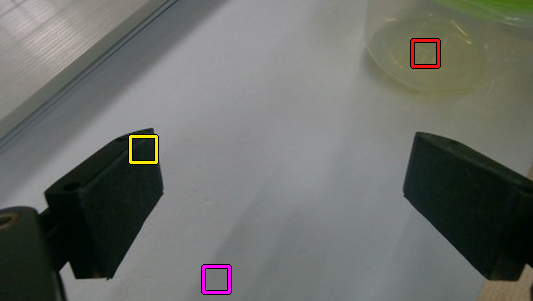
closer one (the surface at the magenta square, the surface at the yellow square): The surface at the yellow square.
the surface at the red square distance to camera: 0.180 m.
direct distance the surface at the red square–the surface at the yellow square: 0.179 m.
